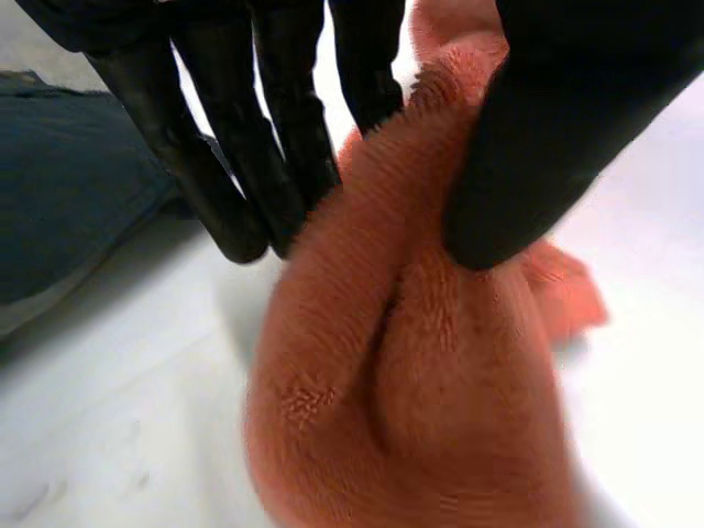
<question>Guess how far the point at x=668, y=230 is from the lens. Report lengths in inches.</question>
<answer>6.7 in</answer>
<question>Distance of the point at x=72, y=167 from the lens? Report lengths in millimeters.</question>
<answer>203 mm</answer>
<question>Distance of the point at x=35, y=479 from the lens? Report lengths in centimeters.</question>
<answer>17.6 cm</answer>
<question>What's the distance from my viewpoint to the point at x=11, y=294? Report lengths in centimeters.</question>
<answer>19.7 cm</answer>
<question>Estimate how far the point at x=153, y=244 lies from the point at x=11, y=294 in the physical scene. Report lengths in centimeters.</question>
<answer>6.8 cm</answer>
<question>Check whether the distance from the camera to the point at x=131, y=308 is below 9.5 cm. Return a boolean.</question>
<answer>false</answer>
